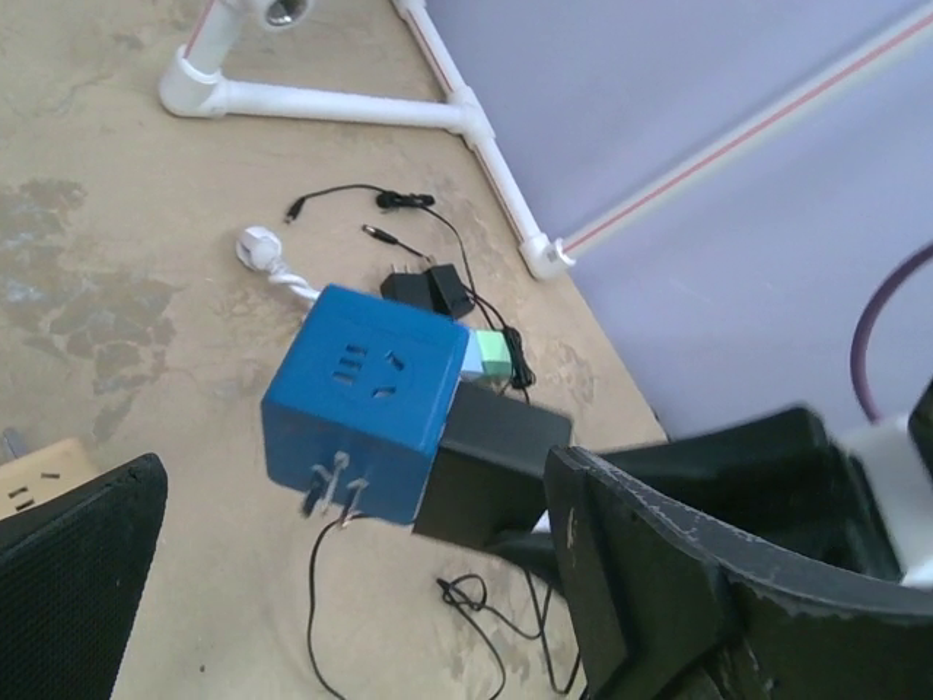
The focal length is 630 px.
from the camera's view, the white plug located at x=261, y=251 is, relative to the beige cube socket located at x=45, y=473, on the right.
With respect to the blue cube socket adapter located at x=359, y=394, the beige cube socket located at x=45, y=473 is positioned to the left in the frame.
Vertical direction of the blue cube socket adapter located at x=359, y=394 from the white plug located at x=261, y=251 in the frame: down
Toward the beige cube socket located at x=45, y=473, the white plug located at x=261, y=251 must move in the image in this vertical direction: down.
